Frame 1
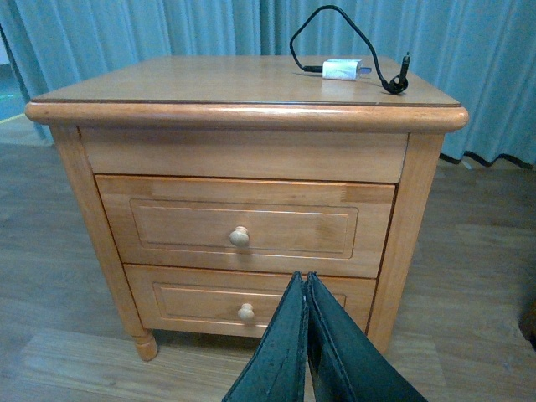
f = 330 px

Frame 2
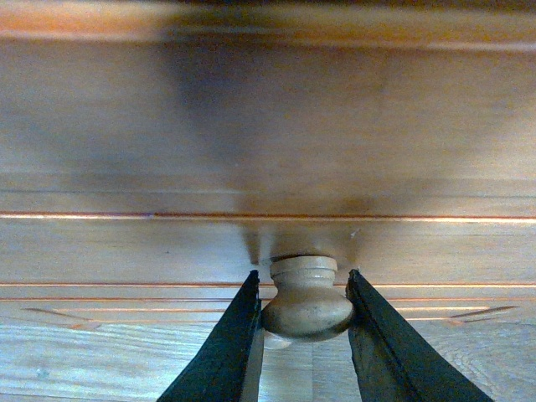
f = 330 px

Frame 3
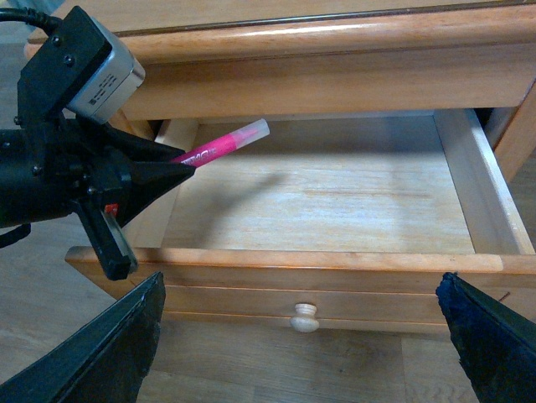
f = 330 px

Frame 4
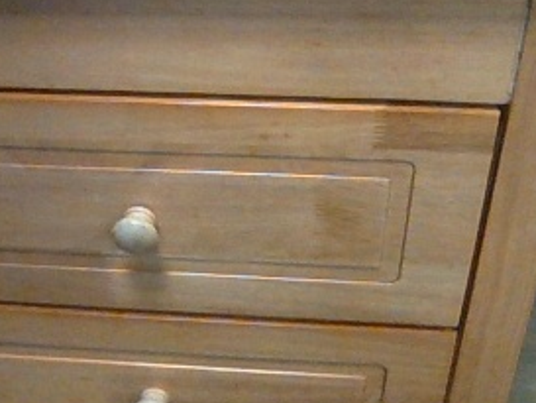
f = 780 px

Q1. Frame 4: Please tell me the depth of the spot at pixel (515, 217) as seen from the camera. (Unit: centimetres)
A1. 43.2 cm

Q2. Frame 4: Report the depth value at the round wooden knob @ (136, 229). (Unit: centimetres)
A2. 42.7 cm

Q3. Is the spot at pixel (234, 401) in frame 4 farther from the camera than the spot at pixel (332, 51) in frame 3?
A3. yep

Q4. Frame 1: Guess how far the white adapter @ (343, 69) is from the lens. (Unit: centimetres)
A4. 43.8 cm

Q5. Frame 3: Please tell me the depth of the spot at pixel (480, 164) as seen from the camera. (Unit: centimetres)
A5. 31.8 cm

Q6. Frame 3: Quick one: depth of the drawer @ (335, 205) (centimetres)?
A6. 38.5 cm

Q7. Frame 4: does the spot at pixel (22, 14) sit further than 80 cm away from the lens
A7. nope

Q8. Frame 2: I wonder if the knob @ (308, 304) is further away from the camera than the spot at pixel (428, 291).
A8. nope

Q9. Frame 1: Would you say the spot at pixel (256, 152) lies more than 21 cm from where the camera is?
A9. yep

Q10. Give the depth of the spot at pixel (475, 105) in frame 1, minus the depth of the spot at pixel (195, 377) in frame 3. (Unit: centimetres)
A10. 64.5 cm

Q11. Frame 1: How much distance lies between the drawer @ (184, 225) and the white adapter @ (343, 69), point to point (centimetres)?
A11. 29.7 cm

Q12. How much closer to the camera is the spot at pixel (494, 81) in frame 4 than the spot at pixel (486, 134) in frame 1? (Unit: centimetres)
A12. 89.0 cm

